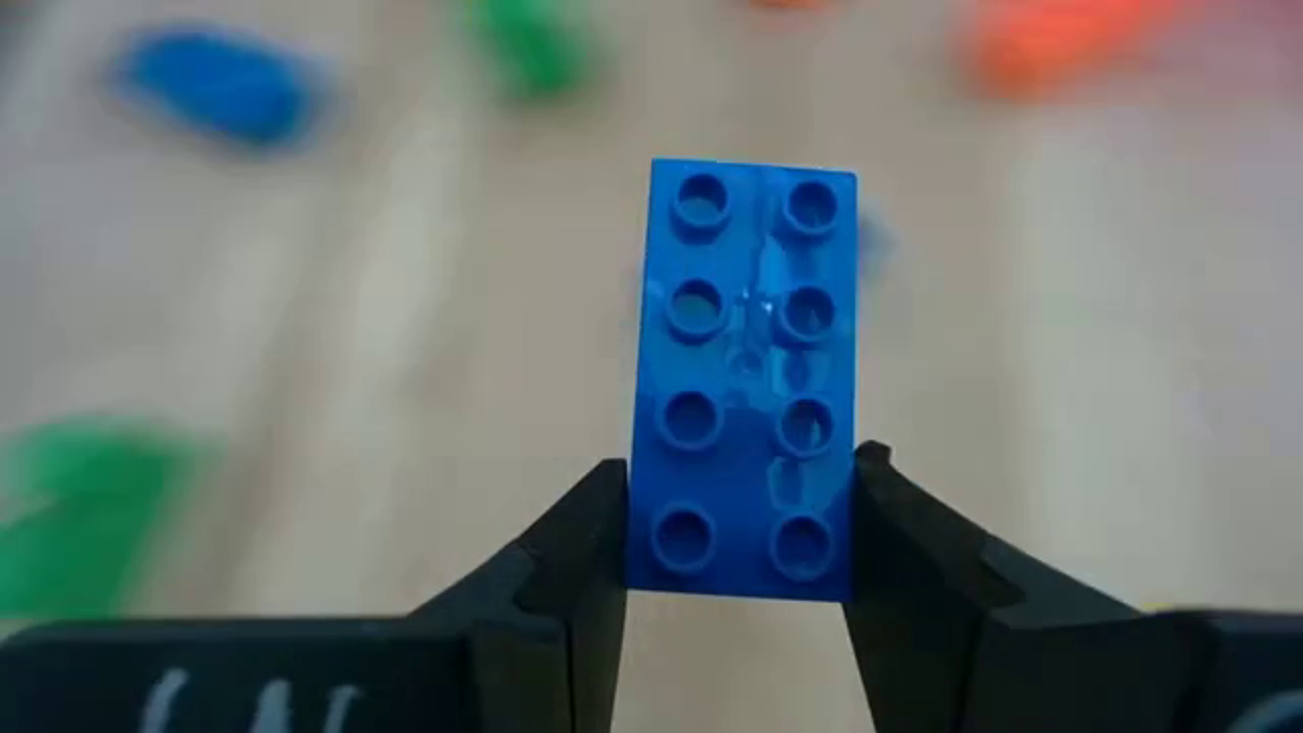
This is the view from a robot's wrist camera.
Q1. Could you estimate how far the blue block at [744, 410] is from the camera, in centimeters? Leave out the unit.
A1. 9.4

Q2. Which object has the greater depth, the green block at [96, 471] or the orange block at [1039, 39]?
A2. orange block

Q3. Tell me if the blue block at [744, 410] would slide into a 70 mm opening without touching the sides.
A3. yes

